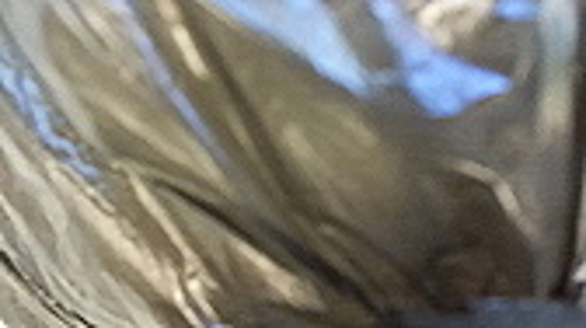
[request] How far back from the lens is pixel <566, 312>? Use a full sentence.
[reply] Pixel <566, 312> has a depth from the camera of 7.6 cm.
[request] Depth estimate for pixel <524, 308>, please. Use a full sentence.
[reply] Looking through the camera, pixel <524, 308> is about 8.2 cm away.
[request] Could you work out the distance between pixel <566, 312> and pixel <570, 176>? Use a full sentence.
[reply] The real-world distance between pixel <566, 312> and pixel <570, 176> is approximately 4.2 cm.
